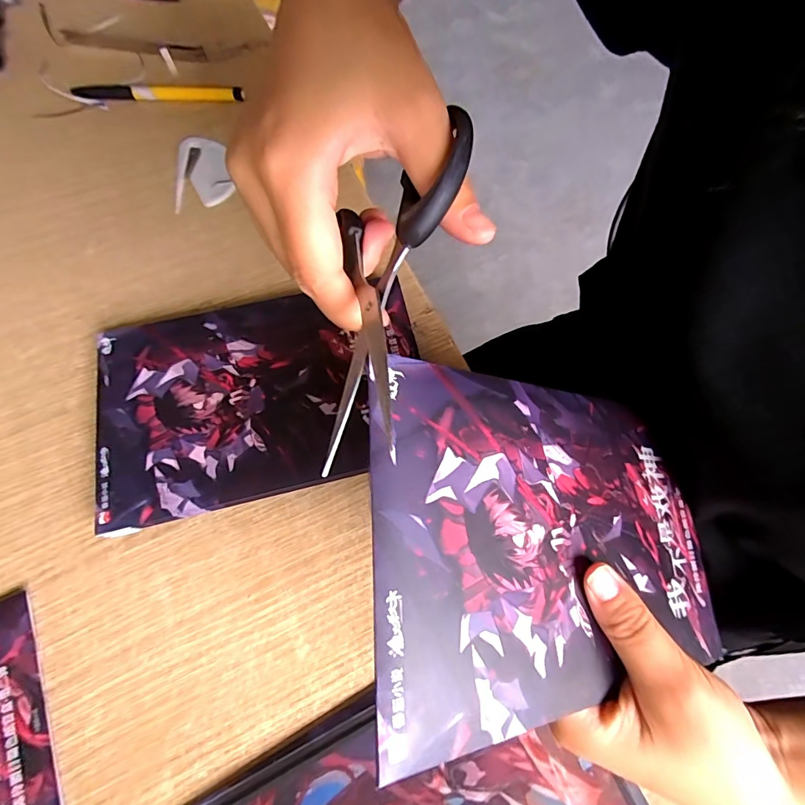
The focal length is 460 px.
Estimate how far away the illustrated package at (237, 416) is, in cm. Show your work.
Opposite edges: (96, 370), (348, 370)
Real size parallel to the image plane ≈ 15.0 cm
Apparent size = 348 − 96 = 252 px
Depth = focal length × real size / apparent size = 460 × 15.0 / 252 = 27.4 cm
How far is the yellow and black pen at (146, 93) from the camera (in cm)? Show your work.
Opposite edges: (70, 92), (243, 94)
Real size parallel to the image plane ≈ 14.1 cm
Apparent size = √((243 − 70)² + (94 − 92)²) = 173 px
Depth = focal length × real size / apparent size = 460 × 14.1 / 173 = 37.5 cm
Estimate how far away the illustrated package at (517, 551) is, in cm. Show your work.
Opposite edges: (393, 353), (393, 783)
Real size parallel to the image plane ≈ 17.3 cm
Apparent size = 783 − 353 = 430 px
Depth = focal length × real size / apparent size = 460 × 17.3 / 430 = 18.5 cm
